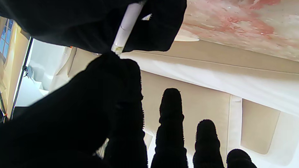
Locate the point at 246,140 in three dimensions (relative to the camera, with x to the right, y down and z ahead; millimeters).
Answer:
(256, 150, 441)

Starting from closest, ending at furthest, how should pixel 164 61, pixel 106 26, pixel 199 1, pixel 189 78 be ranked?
pixel 106 26 → pixel 199 1 → pixel 189 78 → pixel 164 61

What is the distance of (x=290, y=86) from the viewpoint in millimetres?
405

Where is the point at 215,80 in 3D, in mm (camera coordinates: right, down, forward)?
(202, -9, 515)

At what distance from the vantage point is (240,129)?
455 mm

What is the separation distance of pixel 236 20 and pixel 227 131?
307 millimetres

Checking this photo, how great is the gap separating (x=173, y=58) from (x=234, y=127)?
309 mm

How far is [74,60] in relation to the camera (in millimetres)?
985

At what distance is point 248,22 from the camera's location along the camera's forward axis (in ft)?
0.95

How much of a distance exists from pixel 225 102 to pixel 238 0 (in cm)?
32.6

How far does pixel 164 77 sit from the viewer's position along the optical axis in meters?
0.66

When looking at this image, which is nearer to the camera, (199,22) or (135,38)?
(135,38)

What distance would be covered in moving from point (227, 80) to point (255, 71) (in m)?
0.07

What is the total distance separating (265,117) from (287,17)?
0.29m

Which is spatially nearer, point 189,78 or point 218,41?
point 218,41

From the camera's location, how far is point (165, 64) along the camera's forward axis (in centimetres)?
64.2

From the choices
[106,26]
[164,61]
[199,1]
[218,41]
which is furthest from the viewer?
[164,61]

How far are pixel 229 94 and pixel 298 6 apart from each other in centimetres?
32.9

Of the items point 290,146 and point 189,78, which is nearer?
point 290,146

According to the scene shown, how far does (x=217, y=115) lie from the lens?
500 millimetres

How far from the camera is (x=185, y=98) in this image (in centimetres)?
57.5

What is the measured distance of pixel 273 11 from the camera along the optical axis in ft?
0.73

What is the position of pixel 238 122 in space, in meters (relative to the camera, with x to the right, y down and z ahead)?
(0.245, 0.107, 0.462)
